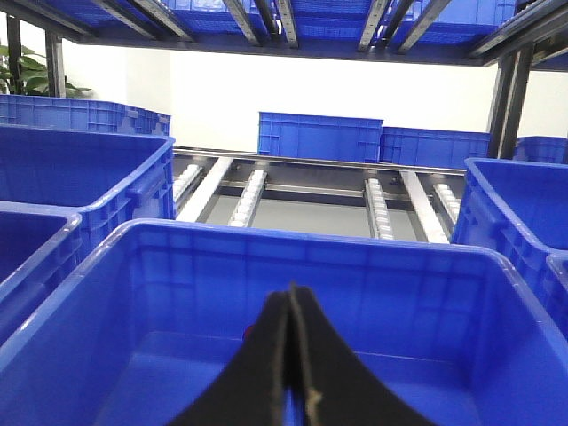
Distance of pixel <130, 109> from the lens, in millimetres? Number only.
1642
Who's farther from the camera here, pixel <307, 332> or pixel <474, 403>?
pixel <474, 403>
distance from camera to pixel <288, 265>, in millimetres? Number only.
498
Does pixel <85, 124> appear deeper in the image than pixel <540, 260>?
Yes
How far does pixel <358, 58> lie from the point of view of this shot, in millimetres? Number only.
1979
